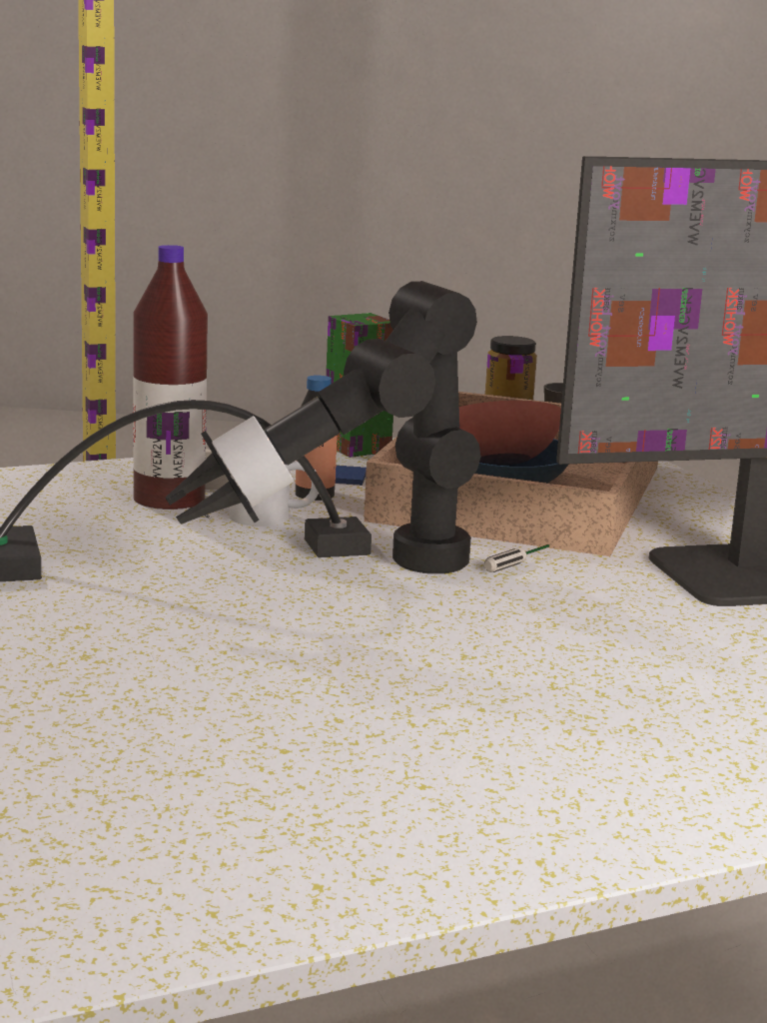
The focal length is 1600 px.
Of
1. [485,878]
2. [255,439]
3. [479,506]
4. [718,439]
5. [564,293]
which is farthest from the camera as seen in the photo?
[564,293]

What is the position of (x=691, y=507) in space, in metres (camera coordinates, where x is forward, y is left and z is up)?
(2.056, -0.395, 0.006)

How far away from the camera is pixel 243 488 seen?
1593 millimetres

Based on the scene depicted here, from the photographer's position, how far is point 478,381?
16.175 ft

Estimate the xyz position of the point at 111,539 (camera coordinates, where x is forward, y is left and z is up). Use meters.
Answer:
(1.829, 0.310, -0.032)

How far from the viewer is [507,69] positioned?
4643mm

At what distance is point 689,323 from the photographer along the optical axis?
1691 millimetres

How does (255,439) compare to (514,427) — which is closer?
(255,439)

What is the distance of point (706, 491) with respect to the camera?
6.978 ft

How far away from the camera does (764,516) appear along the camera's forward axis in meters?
1.801

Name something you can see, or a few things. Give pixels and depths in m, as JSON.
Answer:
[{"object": "screwdriver", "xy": [508, 558], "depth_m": 1.793}]

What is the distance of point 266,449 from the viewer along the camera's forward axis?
1.589m

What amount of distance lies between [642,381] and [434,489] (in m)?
0.253

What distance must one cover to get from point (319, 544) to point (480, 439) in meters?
0.322

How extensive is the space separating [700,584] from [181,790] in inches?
28.04

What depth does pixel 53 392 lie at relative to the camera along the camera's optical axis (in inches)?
198.57

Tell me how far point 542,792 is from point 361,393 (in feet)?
1.604
